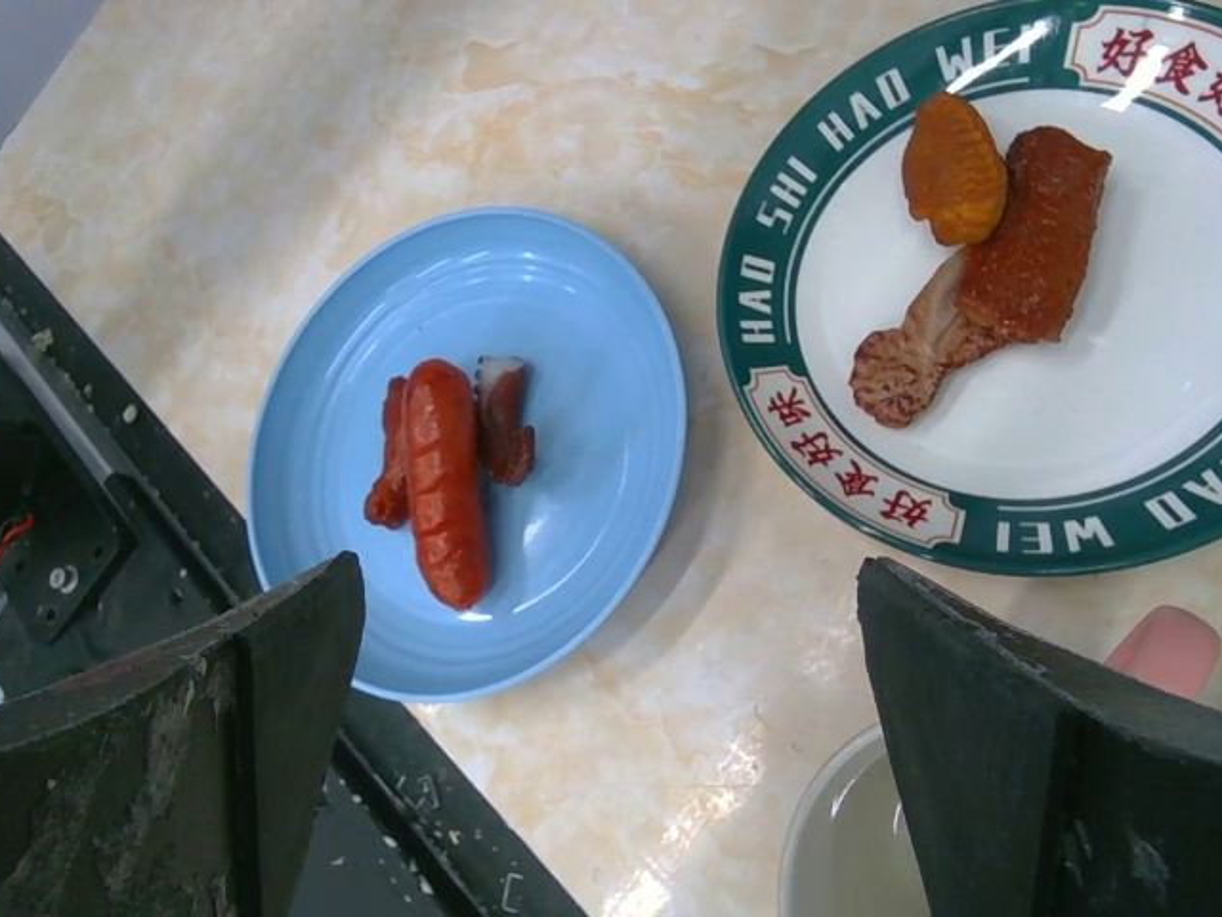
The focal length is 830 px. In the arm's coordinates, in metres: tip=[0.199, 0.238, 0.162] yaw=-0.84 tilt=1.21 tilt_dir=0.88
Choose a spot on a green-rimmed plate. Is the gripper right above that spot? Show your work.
Green-rimmed plate: at (1110, 444)
Where the gripper would land: (775, 651)
Offset right in the picture ≈ 0.110 m
Offset up in the picture ≈ 0.058 m
Picture right, in the arm's axes = (cos(yaw), sin(yaw)) = (cos(-0.84), sin(-0.84)) = (0.667, -0.745)
Picture up, in the arm's axes = (-sin(yaw), cos(yaw)) = (0.745, 0.667)
Move = offset right × picture right + offset up × picture up = 0.110 × (0.667, -0.745) + 0.058 × (0.745, 0.667) = (0.117, -0.043) m
Goal = tip + move = (0.199, 0.238) + (0.117, -0.043) = (0.316, 0.195) m
Length of the move = √(0.117² + (-0.043)²) = 0.125 m
Lined up (within 0.02 m)? 0.125 ≥ 0.02, so no
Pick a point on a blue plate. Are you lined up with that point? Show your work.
Blue plate: at (497, 281)
Where the gripper would land: (775, 651)
Offset right in the picture ≈ -0.108 m
Offset up in the picture ≈ 0.157 m
Picture right, in the arm's axes = (cos(yaw), sin(yaw)) = (cos(-0.84), sin(-0.84)) = (0.667, -0.745)
Picture up, in the arm's axes = (-sin(yaw), cos(yaw)) = (0.745, 0.667)
Move = offset right × picture right + offset up × picture up = -0.108 × (0.667, -0.745) + 0.157 × (0.745, 0.667) = (0.045, 0.185) m
Goal = tip + move = (0.199, 0.238) + (0.045, 0.185) = (0.244, 0.423) m
Length of the move = √(0.045² + 0.185²) = 0.190 m
Lined up (within 0.02 m)? 0.190 ≥ 0.02, so no
